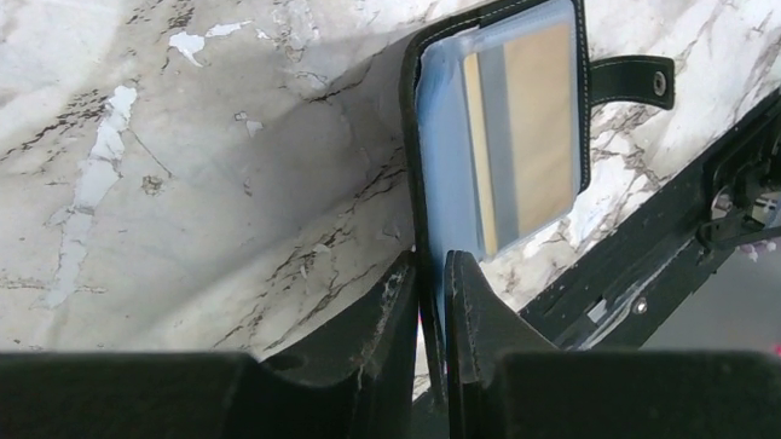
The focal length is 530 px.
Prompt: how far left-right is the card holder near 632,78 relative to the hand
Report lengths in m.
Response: right 0.081 m

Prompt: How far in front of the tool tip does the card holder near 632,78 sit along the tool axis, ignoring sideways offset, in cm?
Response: roughly 10.1 cm

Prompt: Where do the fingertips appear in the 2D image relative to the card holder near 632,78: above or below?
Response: below

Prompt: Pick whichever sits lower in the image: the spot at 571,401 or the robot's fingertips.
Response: the spot at 571,401

